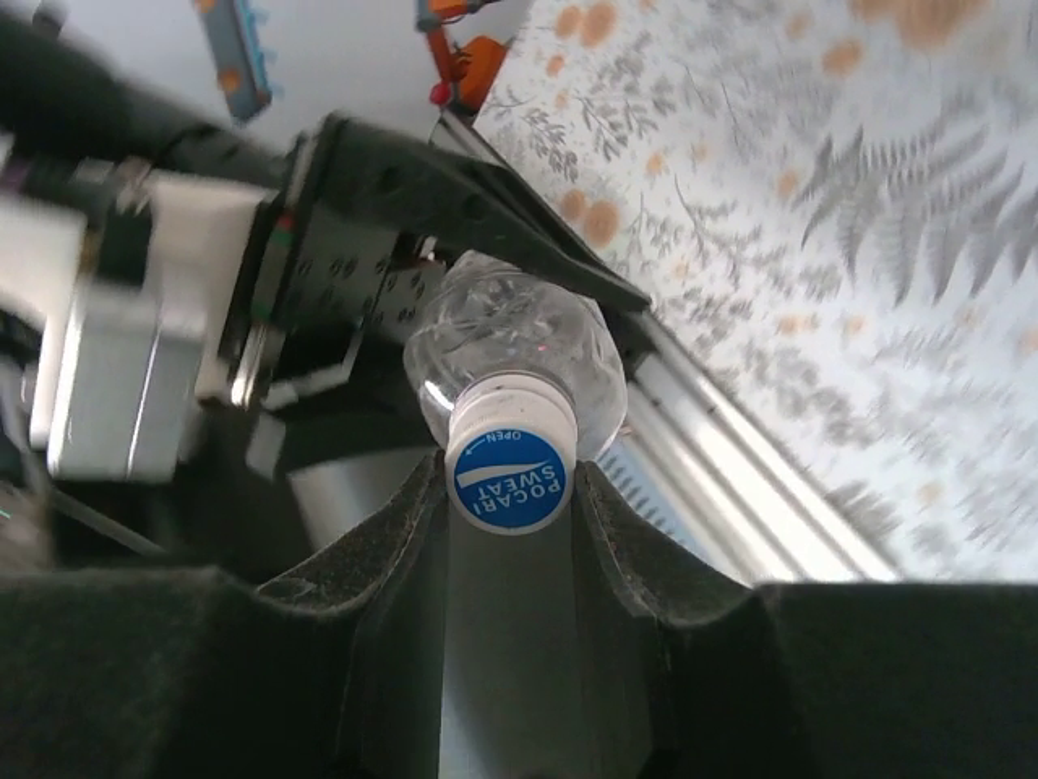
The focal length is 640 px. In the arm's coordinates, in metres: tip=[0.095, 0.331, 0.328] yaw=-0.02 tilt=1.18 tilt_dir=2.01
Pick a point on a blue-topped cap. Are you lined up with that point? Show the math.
Blue-topped cap: pixel (508, 471)
Going straight down, the gripper lands at: (921, 462)
Error right in the picture ≈ 0.012 m, after correcting for the viewing angle (in raw pixels, the point is left of the landing spot)
Error up in the picture ≈ -0.001 m
Picture right, in the arm's axes = (cos(yaw), sin(yaw)) = (cos(-0.02), sin(-0.02)) = (1.000, -0.020)
Picture up, in the arm's axes = (-sin(yaw), cos(yaw)) = (0.020, 1.000)
Move = error right × picture right + error up × picture up = 0.012 × (1.000, -0.020) + (-0.001) × (0.020, 1.000) = (0.012, -0.001) m
Goal = tip + move = (0.095, 0.331) + (0.012, -0.001) = (0.107, 0.330) m
Distance to move = √(0.012² + (-0.001)²) = 0.012 m
Lined up (within 0.02 m)? 0.012 < 0.02, so yes
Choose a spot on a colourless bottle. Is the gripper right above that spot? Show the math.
Colourless bottle: pixel (516, 341)
Going straight down, the gripper lands at: (921, 462)
Error right in the picture ≈ -0.020 m
Error up in the picture ≈ 0.035 m
Picture right, in the arm's axes = (cos(yaw), sin(yaw)) = (cos(-0.02), sin(-0.02)) = (1.000, -0.020)
Picture up, in the arm's axes = (-sin(yaw), cos(yaw)) = (0.020, 1.000)
Move = error right × picture right + error up × picture up = -0.020 × (1.000, -0.020) + 0.035 × (0.020, 1.000) = (-0.019, 0.035) m
Goal = tip + move = (0.095, 0.331) + (-0.019, 0.035) = (0.076, 0.366) m
Distance to move = √((-0.019)² + 0.035²) = 0.040 m
Lined up (within 0.02 m)? 0.040 ≥ 0.02, so no
